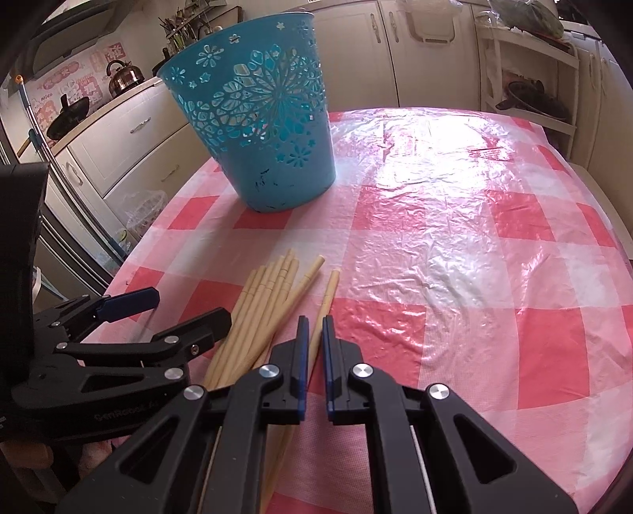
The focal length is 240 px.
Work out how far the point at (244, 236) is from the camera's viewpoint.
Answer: Depth: 0.204 m.
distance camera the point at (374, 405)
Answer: 0.062 m or so.
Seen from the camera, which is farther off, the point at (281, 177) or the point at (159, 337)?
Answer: The point at (281, 177).
